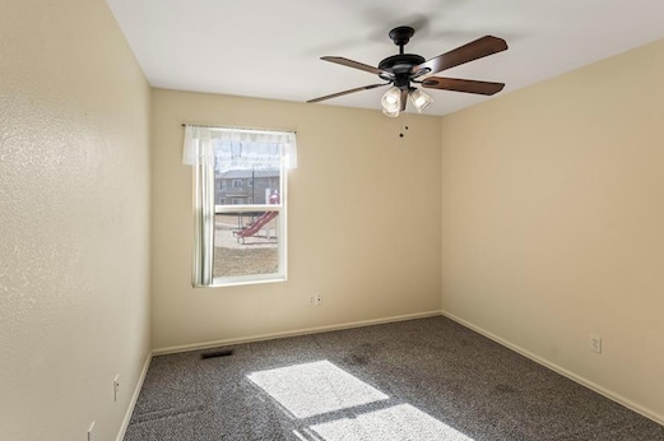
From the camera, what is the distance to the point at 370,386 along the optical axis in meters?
2.67

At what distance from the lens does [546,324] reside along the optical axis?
3.04 metres

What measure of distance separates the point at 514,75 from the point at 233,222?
2904 mm

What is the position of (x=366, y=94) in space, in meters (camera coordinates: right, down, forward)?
(0.33, -1.23, 3.22)

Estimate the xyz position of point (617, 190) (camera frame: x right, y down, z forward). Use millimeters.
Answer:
(2045, -224, 2477)

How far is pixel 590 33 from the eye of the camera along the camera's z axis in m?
2.09

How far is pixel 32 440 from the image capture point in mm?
1026

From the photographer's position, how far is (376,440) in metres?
2.12

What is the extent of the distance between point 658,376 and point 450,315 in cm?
196

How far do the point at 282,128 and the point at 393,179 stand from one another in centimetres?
141

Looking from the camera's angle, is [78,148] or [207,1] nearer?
[78,148]

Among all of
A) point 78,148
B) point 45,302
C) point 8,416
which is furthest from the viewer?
point 78,148

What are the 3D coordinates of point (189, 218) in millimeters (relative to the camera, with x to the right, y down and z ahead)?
(-1383, -27, 3196)

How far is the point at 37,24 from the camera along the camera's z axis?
0.99 m

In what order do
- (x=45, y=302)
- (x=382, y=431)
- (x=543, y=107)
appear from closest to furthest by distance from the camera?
(x=45, y=302) → (x=382, y=431) → (x=543, y=107)

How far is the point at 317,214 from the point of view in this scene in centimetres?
362

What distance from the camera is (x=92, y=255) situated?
4.92ft

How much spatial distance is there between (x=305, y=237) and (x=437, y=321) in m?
1.87

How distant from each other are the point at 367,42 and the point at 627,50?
1817mm

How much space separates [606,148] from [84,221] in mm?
3319

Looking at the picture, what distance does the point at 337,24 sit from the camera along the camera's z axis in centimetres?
191

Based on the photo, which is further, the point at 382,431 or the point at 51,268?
the point at 382,431
